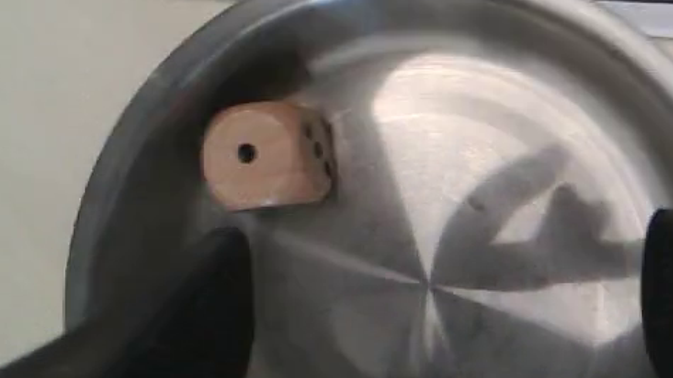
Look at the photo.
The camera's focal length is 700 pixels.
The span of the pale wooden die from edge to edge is 0.038 m.
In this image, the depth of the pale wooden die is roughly 0.193 m.
